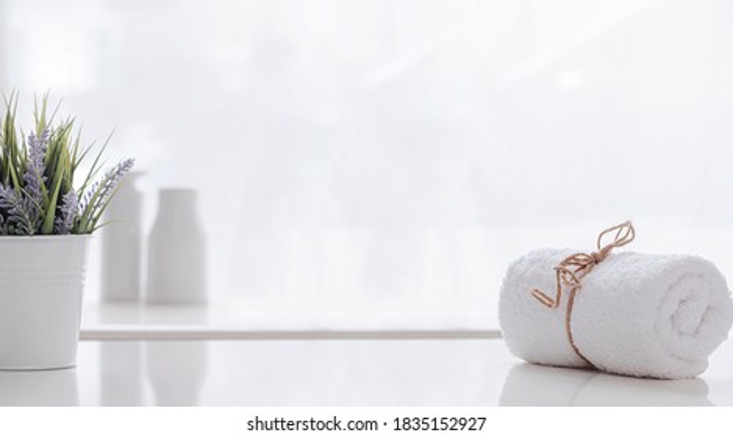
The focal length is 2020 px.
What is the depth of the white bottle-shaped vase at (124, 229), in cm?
216.7
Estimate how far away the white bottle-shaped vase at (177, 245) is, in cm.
215.9
